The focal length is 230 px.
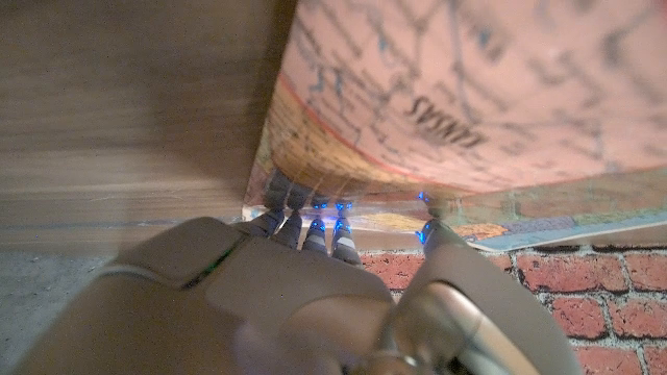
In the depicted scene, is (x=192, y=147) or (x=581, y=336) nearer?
(x=192, y=147)

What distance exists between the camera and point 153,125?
73 mm

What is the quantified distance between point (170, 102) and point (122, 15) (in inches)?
0.89

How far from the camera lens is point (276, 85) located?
0.180ft

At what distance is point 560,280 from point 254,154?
57.3cm

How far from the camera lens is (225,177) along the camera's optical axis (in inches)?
4.19

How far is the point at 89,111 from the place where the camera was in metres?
0.066

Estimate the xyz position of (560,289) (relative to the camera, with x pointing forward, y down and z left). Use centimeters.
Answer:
(41.9, 15.6, -40.2)

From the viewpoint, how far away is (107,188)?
4.46 inches

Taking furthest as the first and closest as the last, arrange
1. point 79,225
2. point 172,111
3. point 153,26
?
point 79,225
point 172,111
point 153,26

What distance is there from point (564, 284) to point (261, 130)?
0.581 meters

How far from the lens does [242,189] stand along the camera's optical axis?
115 millimetres

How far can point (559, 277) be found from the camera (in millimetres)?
425

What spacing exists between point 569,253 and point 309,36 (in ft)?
1.979

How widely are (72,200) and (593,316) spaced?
0.678 meters

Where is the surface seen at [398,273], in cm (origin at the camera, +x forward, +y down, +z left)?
(44.7, 13.9, -11.7)

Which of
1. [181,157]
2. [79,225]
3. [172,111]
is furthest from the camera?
[79,225]

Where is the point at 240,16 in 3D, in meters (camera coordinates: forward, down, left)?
(0.045, -0.032, 0.019)

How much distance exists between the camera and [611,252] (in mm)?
428

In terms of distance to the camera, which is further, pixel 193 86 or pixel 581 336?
pixel 581 336

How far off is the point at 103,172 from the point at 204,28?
0.093 m

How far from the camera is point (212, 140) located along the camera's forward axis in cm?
8.1

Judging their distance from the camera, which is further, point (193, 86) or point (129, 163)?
point (129, 163)
